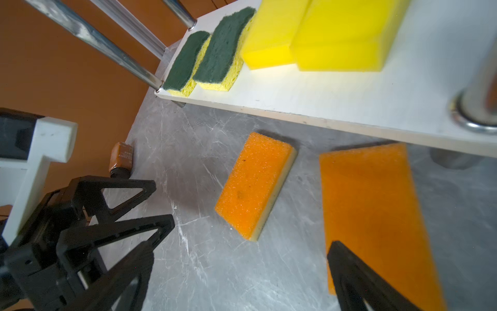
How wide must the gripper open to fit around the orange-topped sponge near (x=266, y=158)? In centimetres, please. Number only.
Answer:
7.0
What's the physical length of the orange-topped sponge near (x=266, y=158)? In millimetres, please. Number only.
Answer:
114
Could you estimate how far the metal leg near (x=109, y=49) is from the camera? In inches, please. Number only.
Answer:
12.5
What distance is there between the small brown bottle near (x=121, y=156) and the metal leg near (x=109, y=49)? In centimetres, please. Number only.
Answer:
26.8
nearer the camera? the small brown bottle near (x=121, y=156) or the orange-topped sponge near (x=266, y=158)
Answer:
orange-topped sponge
